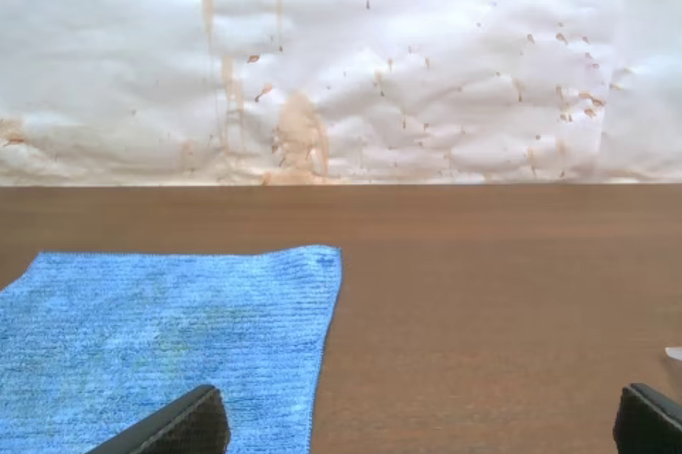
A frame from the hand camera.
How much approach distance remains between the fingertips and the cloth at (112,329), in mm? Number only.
201
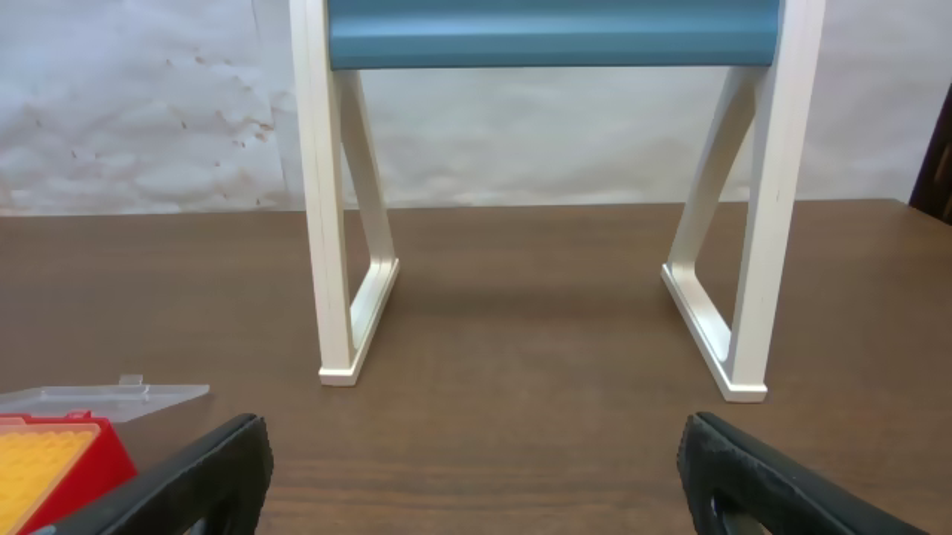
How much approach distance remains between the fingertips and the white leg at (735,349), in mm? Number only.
189
